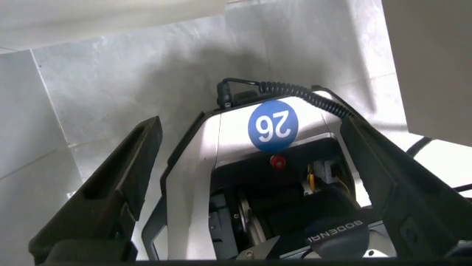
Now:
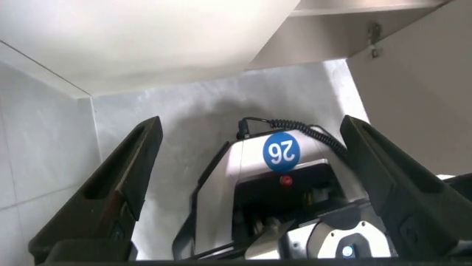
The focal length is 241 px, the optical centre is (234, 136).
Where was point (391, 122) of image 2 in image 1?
[428, 75]
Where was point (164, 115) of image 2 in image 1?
[130, 68]
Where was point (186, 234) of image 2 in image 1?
[158, 219]
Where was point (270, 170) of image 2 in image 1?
[257, 150]
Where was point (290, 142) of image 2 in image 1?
[285, 113]
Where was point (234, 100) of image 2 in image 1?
[221, 45]
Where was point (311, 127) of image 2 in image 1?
[316, 91]
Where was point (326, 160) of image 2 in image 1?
[332, 134]
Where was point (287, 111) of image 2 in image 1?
[290, 57]
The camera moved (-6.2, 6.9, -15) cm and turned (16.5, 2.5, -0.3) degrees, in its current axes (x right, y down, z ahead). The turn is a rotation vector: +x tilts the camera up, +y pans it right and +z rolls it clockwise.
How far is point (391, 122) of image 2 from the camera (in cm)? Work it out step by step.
Match in image 1: (428, 75)
Lens distortion: small
With the camera's turn undone = (428, 75) rotated by (-16.5, -2.5, 0.3) degrees = (406, 147)
Disparity in y = 147 - 122 = 25 px
Pixels from centre = 147 - 136 = 11 px
Depth = (focal length · move down - pixels from centre · move ahead) / disparity = (241 · 6.9 - 11 · (-15)) / 25 = (1662.9 - (-165)) / 25 = 1827.9 / 25 = 73.1 cm
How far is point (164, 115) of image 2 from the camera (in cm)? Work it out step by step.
Match in image 1: (130, 68)
Lens distortion: small
With the camera's turn undone = (130, 68) rotated by (-16.5, -2.5, 0.3) degrees = (122, 138)
Disparity in x = 122 - 164 = -42 px
Pixels from centre = 122 - 234 = -112 px
Depth = (focal length · move right - pixels from centre · move ahead) / disparity = (241 · (-6.2) - (-112) · (-15)) / (-42) = (-1494.2 - 1680) / (-42) = -3174.2 / (-42) = 75.6 cm
